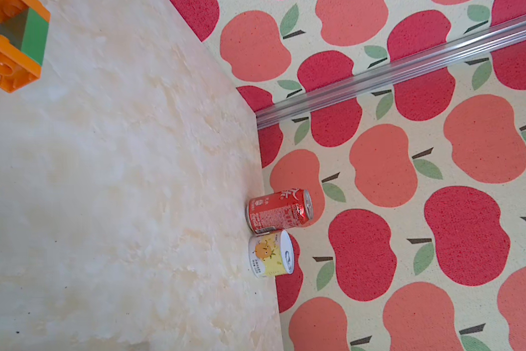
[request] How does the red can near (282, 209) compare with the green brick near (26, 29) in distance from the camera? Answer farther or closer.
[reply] farther
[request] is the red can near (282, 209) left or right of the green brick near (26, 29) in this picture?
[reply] right
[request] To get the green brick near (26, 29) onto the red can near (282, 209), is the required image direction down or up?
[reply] down
